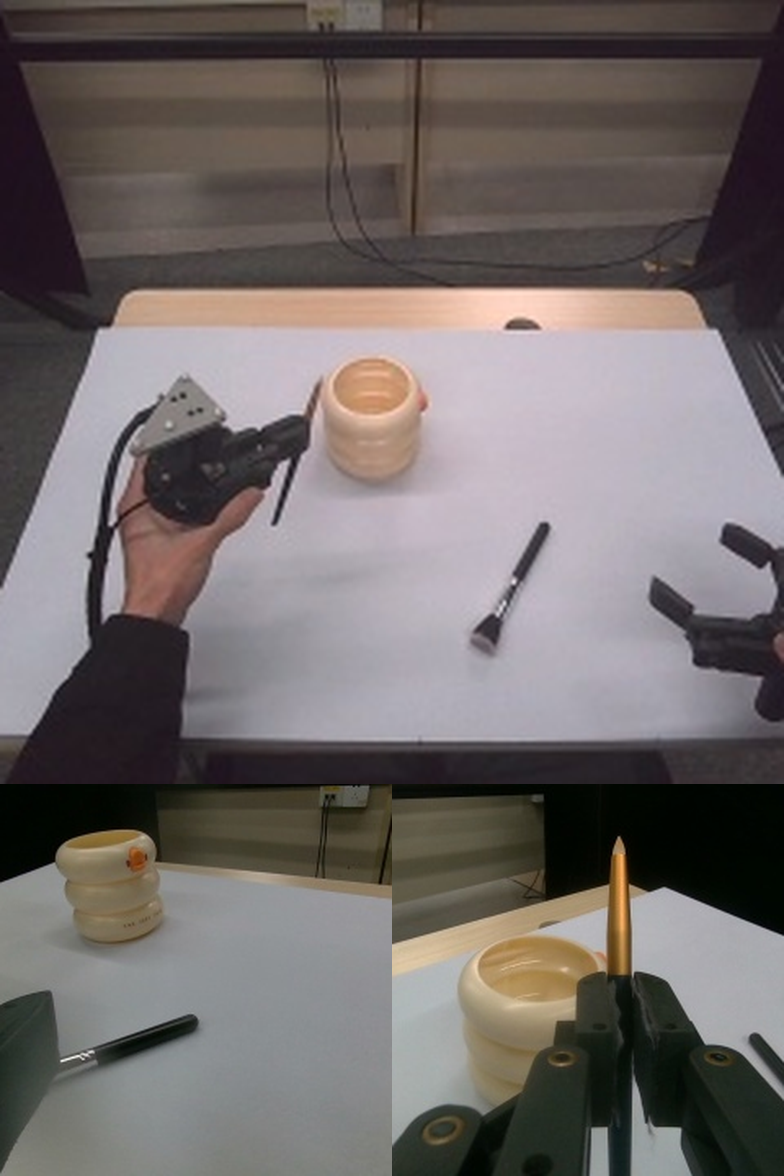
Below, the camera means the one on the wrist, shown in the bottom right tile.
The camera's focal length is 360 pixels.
Distance of pixel column 778, row 1029 from the lens in cm?
Answer: 35.6 cm
Does the gap between the lens and pixel column 417, row 1096 exceed 19 cm? Yes or no?
Answer: yes
Is pixel column 486, row 972 or pixel column 456, row 922 the nearer one?
Answer: pixel column 486, row 972
How far off is pixel column 730, row 1075 from whoever took this picture in cm?
Answer: 6.5 cm
